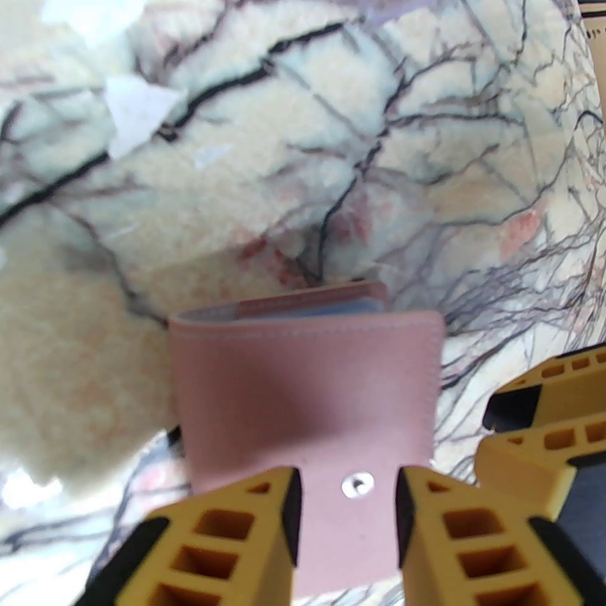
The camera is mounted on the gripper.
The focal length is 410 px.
Q1. How far are the fingers' ends from the dusty-pink leather-like folding card holder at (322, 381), in millimeters?
A1. 22 mm

